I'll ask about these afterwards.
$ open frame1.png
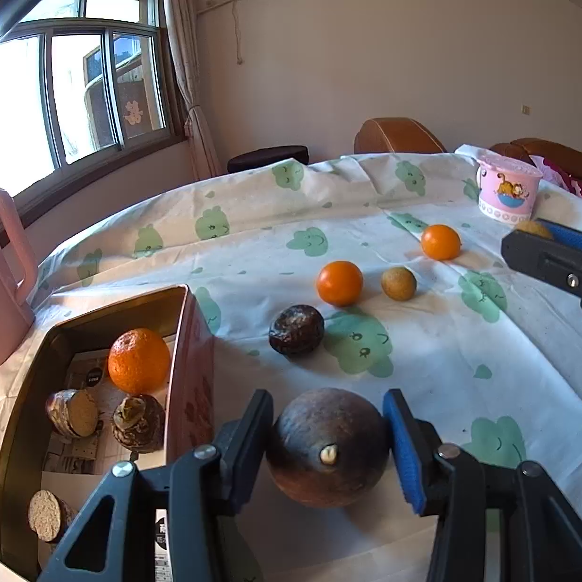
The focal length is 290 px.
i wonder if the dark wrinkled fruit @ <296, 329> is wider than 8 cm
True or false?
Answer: false
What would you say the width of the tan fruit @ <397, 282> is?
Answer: roughly 2.8 cm
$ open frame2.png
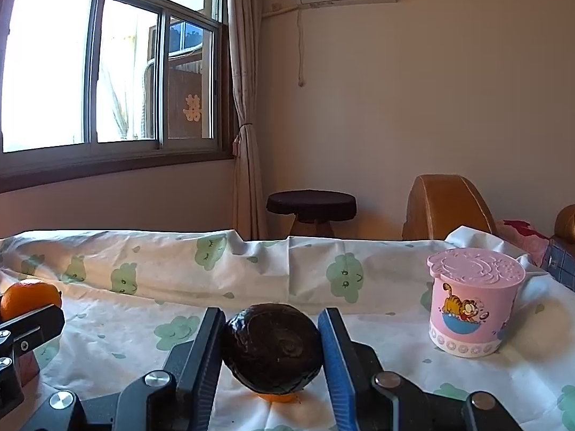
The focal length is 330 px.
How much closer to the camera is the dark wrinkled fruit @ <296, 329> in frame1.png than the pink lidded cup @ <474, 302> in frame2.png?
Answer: 6.6 cm
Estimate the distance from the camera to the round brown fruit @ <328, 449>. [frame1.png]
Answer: roughly 8.5 cm
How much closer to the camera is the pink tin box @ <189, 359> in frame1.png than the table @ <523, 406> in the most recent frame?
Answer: 3.0 cm
